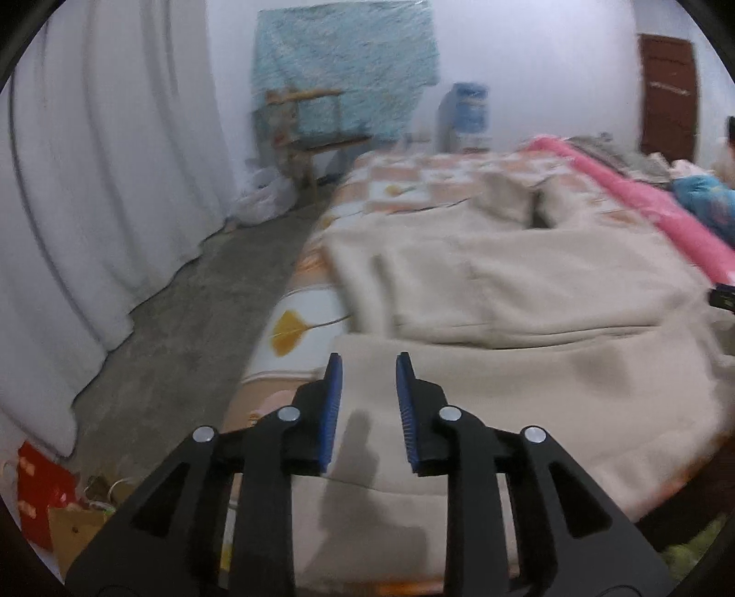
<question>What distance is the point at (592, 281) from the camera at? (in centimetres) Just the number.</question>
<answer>22.1</answer>
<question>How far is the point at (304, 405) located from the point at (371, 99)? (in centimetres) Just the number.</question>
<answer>216.3</answer>
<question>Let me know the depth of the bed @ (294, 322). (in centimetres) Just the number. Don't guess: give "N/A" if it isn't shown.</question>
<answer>23.2</answer>
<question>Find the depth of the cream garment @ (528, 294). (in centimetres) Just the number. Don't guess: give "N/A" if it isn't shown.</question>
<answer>20.7</answer>
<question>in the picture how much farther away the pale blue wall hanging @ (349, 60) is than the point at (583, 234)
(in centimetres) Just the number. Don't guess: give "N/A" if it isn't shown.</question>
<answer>122.8</answer>
